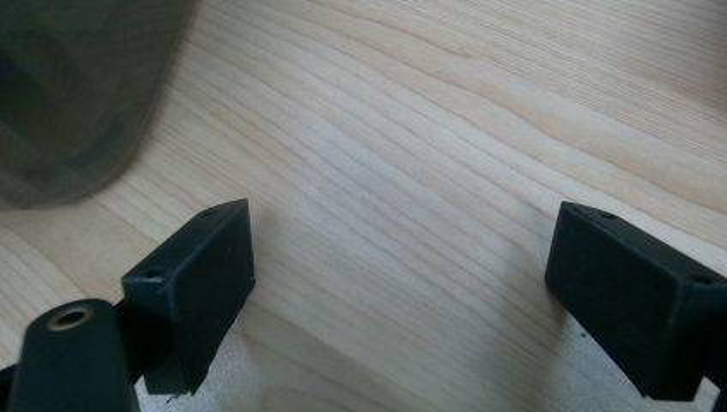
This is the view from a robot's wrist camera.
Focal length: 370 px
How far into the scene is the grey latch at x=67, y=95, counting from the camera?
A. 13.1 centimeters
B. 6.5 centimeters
A
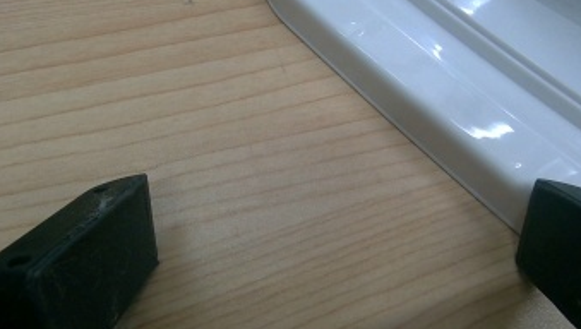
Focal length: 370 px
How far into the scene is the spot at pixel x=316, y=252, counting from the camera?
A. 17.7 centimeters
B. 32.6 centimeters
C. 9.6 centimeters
C
